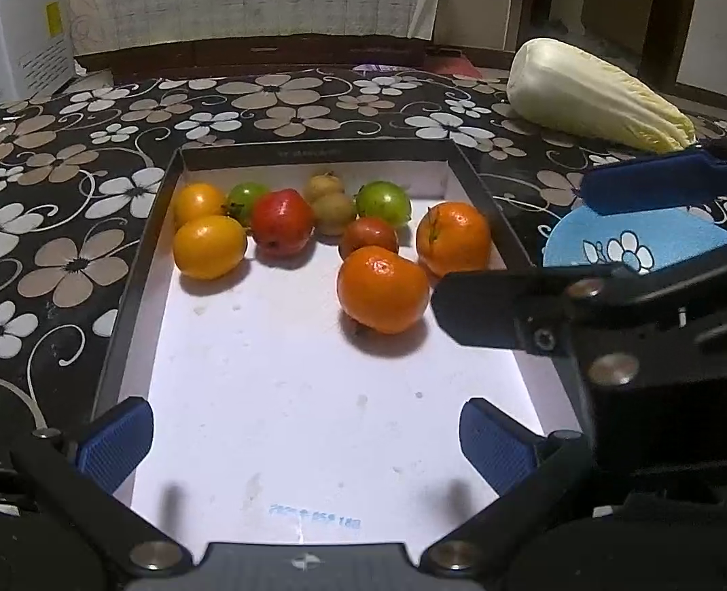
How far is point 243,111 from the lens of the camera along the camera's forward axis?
436 millimetres

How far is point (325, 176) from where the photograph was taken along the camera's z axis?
0.302 metres

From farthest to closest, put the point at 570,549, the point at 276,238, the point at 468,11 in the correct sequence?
the point at 468,11, the point at 276,238, the point at 570,549

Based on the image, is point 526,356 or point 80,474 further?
point 526,356

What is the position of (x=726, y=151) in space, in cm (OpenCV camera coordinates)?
(11.2, -4.2, 12.0)

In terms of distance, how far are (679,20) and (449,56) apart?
1.364 metres

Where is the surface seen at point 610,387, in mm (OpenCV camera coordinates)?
(36, 13, 66)

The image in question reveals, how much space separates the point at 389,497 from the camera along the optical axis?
179 millimetres

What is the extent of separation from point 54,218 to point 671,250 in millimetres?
418

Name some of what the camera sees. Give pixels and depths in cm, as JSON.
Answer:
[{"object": "fruits", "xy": [369, 236], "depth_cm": 24.9}, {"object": "shallow white-floored box", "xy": [309, 437], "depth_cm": 19.6}]

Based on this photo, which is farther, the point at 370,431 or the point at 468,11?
the point at 468,11

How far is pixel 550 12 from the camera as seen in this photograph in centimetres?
300.0

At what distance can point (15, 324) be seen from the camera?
0.226m

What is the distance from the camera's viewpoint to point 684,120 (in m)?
0.416

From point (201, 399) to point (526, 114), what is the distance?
0.389 meters

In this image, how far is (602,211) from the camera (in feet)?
0.508

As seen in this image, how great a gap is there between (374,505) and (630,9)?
11.100ft

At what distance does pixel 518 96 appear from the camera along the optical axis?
42.9cm
